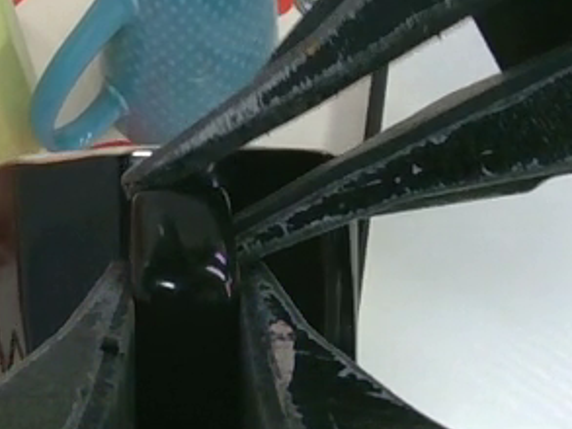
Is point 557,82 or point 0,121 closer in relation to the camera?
point 557,82

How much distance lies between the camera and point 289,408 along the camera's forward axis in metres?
0.083

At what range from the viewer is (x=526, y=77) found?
0.114m

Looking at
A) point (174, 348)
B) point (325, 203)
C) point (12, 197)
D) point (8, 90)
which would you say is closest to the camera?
point (174, 348)

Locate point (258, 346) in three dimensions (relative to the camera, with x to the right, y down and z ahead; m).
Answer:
(-0.004, 0.016, 0.102)

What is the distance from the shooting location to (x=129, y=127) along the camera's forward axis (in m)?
0.367

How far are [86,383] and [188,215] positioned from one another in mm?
40

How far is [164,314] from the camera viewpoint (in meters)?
0.115

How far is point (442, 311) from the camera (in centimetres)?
36.3

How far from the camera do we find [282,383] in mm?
91

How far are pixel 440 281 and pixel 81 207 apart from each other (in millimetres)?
234

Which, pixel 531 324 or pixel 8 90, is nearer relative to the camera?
pixel 8 90

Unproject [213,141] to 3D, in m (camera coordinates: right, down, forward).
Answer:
(-0.011, -0.011, 0.127)

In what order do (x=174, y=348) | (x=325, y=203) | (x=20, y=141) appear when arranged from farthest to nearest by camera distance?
(x=20, y=141) → (x=325, y=203) → (x=174, y=348)

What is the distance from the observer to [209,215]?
0.411 feet

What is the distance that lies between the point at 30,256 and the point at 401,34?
0.291ft

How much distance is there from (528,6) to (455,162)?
2.3 centimetres

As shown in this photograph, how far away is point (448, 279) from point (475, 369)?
0.129 ft

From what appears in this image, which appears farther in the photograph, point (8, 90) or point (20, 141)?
point (20, 141)

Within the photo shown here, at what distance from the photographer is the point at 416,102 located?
0.408 metres

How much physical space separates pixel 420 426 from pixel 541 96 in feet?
0.173

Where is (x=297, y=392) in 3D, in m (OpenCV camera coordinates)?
(0.001, 0.018, 0.088)

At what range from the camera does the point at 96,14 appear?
0.309 meters
